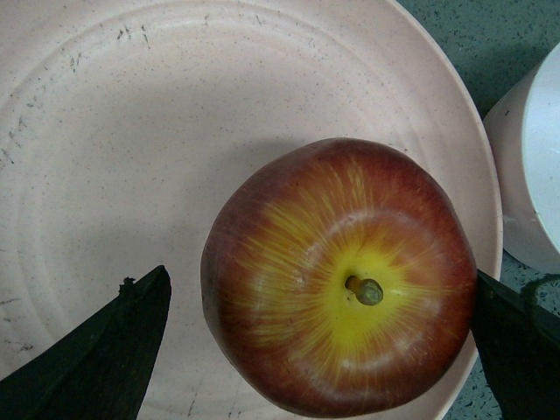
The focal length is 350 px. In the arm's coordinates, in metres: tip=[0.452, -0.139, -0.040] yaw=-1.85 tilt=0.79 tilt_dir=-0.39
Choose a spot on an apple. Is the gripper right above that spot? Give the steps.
Apple: pixel (339, 269)
Spot straight below the gripper: (314, 278)
Offset right in the image ≈ 0.001 m
Offset up in the image ≈ 0.000 m
Image right, in the arm's axes = (cos(yaw), sin(yaw)) = (cos(-1.85), sin(-1.85)) = (-0.276, -0.961)
Image up, in the arm's axes = (-sin(yaw), cos(yaw)) = (0.961, -0.276)
Move = offset right × image right + offset up × image up = 0.001 × (-0.276, -0.961) + 0.000 × (0.961, -0.276) = (0.000, -0.001) m
New position = tip + move = (0.452, -0.139) + (0.000, -0.001) = (0.452, -0.140) m
Distance to move = √(0.000² + (-0.001)²) = 0.001 m
Lined up (within 0.02 m)? 0.001 < 0.02, so yes
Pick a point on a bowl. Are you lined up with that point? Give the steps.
Bowl: pixel (521, 124)
Spot straight below the gripper: (314, 278)
Offset right in the image ≈ 0.082 m
Offset up in the image ≈ 0.060 m
Image right, in the arm's axes = (cos(yaw), sin(yaw)) = (cos(-1.85), sin(-1.85)) = (-0.276, -0.961)
Image up, in the arm's axes = (-sin(yaw), cos(yaw)) = (0.961, -0.276)
Move = offset right × image right + offset up × image up = 0.082 × (-0.276, -0.961) + 0.060 × (0.961, -0.276) = (0.035, -0.095) m
New position = tip + move = (0.452, -0.139) + (0.035, -0.095) = (0.487, -0.234) m
Distance to move = √(0.035² + (-0.095)²) = 0.101 m
Lined up (within 0.02 m)? 0.101 ≥ 0.02, so no
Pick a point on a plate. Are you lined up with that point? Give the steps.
Plate: pixel (143, 107)
Spot straight below the gripper: (314, 278)
Offset right in the image ≈ -0.065 m
Offset up in the image ≈ 0.074 m
Image right, in the arm's axes = (cos(yaw), sin(yaw)) = (cos(-1.85), sin(-1.85)) = (-0.276, -0.961)
Image up, in the arm's axes = (-sin(yaw), cos(yaw)) = (0.961, -0.276)
Move = offset right × image right + offset up × image up = -0.065 × (-0.276, -0.961) + 0.074 × (0.961, -0.276) = (0.089, 0.042) m
New position = tip + move = (0.452, -0.139) + (0.089, 0.042) = (0.541, -0.097) m
Distance to move = √(0.089² + 0.042²) = 0.098 m
Lined up (within 0.02 m)? 0.098 ≥ 0.02, so no
